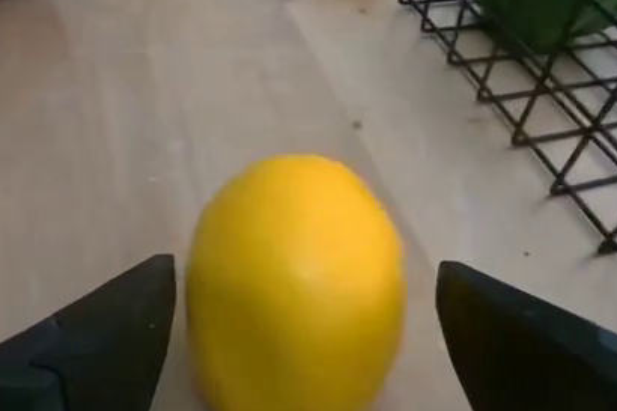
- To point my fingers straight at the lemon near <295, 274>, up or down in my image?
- up
